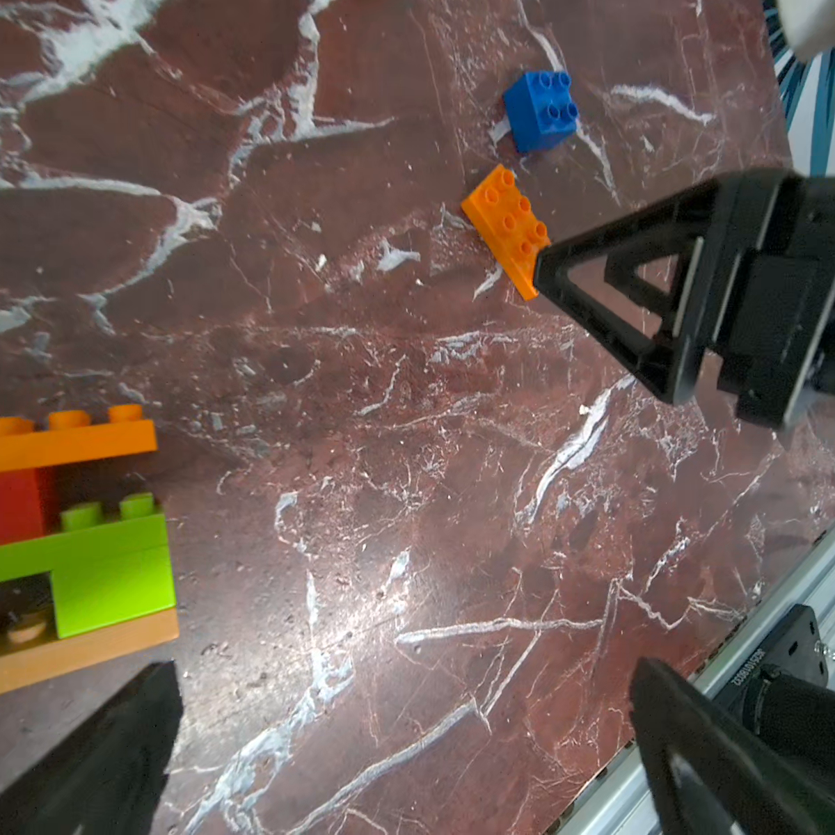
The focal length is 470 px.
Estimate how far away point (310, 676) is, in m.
0.196
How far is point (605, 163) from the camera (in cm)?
33.8
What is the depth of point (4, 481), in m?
0.150
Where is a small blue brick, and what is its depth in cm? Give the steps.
Position in the image: (541, 111)
Edge pixels: (508, 118), (573, 102)
Apparent size = √((573 − 508)² + (118 − 102)²) = 67 px
True size ≈ 3.8 cm
Depth = focal length × true size ÷ apparent size = 470 × 3.8 ÷ 67 = 26.7 cm
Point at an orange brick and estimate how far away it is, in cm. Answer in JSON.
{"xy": [495, 207], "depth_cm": 26.9}
